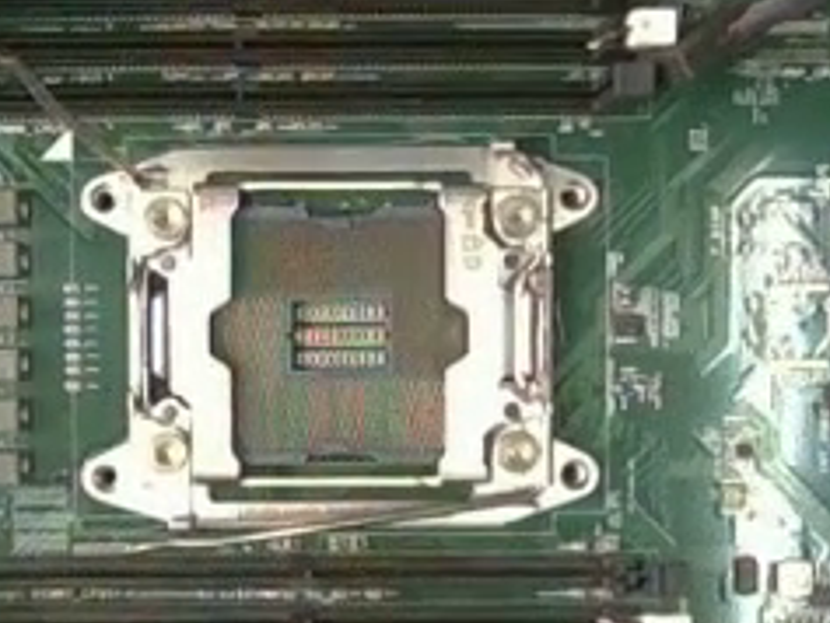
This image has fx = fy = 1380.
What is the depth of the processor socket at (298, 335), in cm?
27.9
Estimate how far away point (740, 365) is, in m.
0.28
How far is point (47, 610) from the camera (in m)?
0.28
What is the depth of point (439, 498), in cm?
28.1
